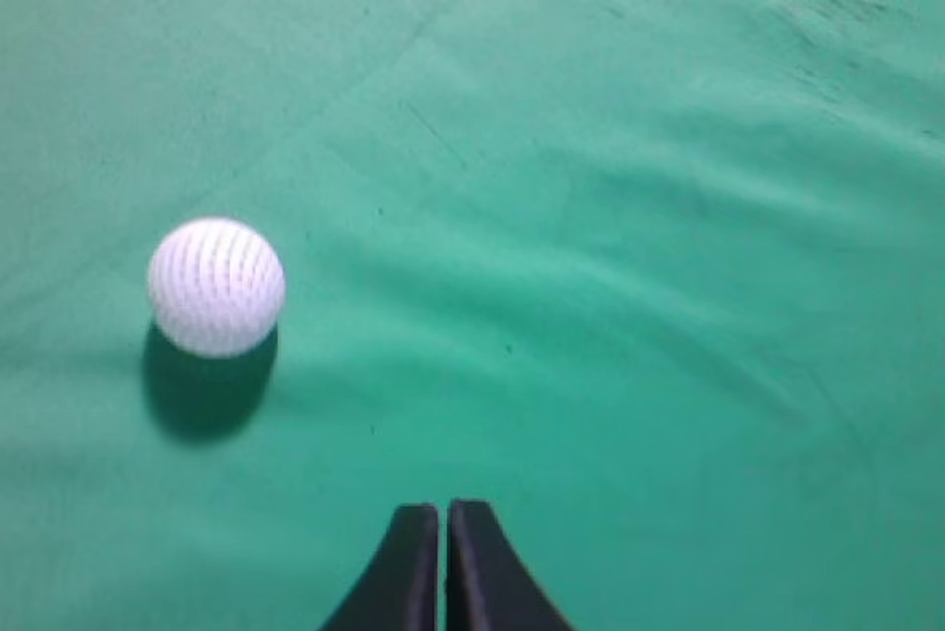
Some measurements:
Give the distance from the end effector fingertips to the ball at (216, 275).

13 cm

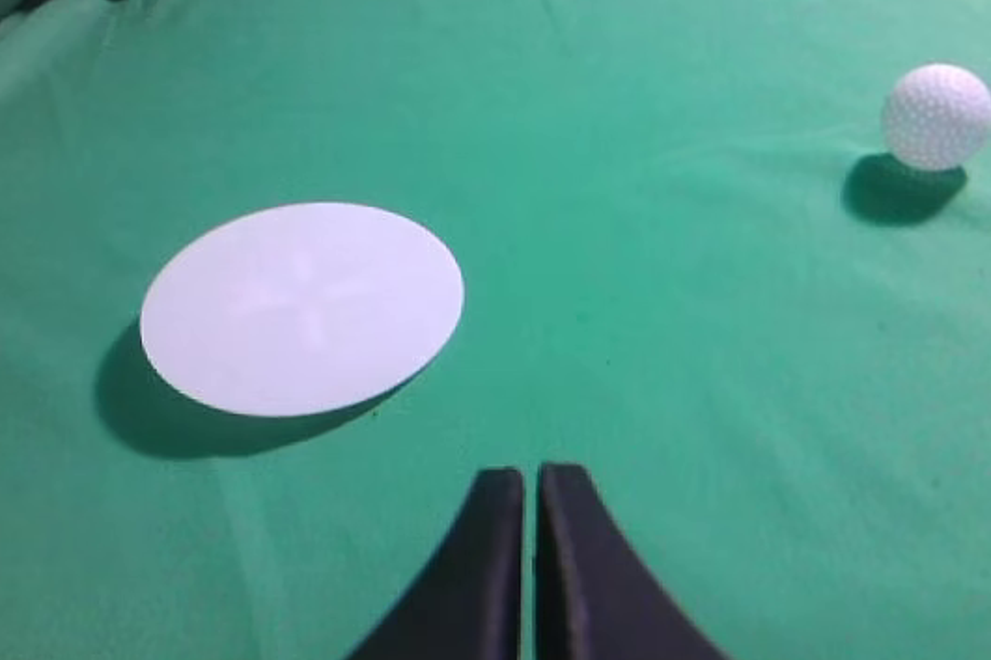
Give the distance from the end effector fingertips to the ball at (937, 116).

29 cm

